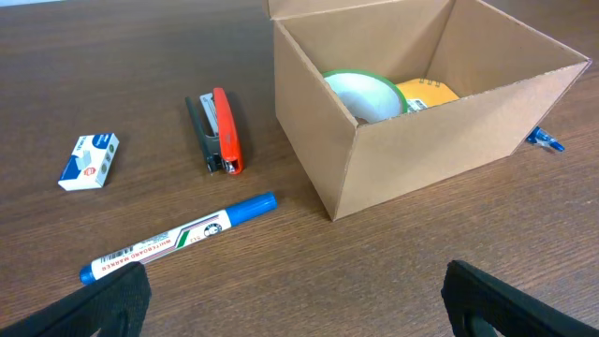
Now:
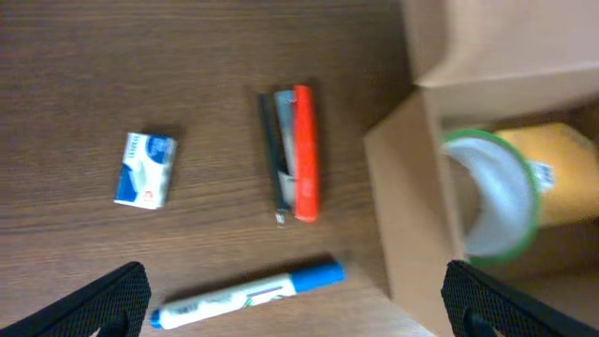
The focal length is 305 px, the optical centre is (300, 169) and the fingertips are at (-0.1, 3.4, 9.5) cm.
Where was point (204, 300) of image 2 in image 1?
[140, 243]
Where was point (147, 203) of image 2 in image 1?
[89, 178]
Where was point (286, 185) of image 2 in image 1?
[212, 143]
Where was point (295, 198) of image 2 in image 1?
[220, 148]
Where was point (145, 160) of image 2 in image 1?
[90, 148]
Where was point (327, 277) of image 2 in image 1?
[260, 204]
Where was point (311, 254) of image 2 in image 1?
[244, 198]
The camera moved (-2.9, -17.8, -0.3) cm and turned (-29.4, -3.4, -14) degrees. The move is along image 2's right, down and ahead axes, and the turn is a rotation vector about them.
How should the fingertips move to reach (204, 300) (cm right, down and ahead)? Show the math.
Match in image 1: (140, 243)
Lens distortion: small
Corrected for the turn = (140, 243) rotated by (29.4, 3.4, 14) degrees = (163, 44)
Parallax in y = 44 - 300 = -256 px
Pixels from centre = 44 - 169 = -125 px
Depth = (focal length * move down - pixels from centre * move ahead) / parallax = (305 * (-17.8) - (-125) * (-0.3)) / (-256) = (-5429 - 37.5) / (-256) = -5466.5 / (-256) = 21.4 cm
Right of the camera = (x - centre x) * depth / focal length = (204 - 300) * 21.4 / 305 = -6.7 cm
Down from the camera = (y - centre y) * depth / focal length = (300 - 169) * 21.4 / 305 = 9.2 cm
Offset = (right, down, depth) - fingertips = (-6.7, 9.2, 21.4) - (-0.1, 3.4, 9.5) = (-6.6, 5.8, 11.9) cm
Between the fingers? no
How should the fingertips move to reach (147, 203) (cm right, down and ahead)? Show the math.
Match in image 1: (89, 178)
Lens distortion: small
Corrected for the turn = (89, 178) rotated by (29.4, 3.4, 14) degrees = (106, -47)
Parallax in y = -47 - 203 = -250 px
Pixels from centre = -47 - 169 = -216 px
Depth = (focal length * move down - pixels from centre * move ahead) / parallax = (305 * (-17.8) - (-216) * (-0.3)) / (-250) = (-5429 - 64.8) / (-250) = -5493.8 / (-250) = 22.0 cm
Right of the camera = (x - centre x) * depth / focal length = (147 - 300) * 22.0 / 305 = -11.0 cm
Down from the camera = (y - centre y) * depth / focal length = (203 - 169) * 22.0 / 305 = 2.5 cm
Offset = (right, down, depth) - fingertips = (-11.0, 2.5, 22.0) - (-0.1, 3.4, 9.5) = (-10.9, -0.9, 12.5) cm
Between the fingers? no
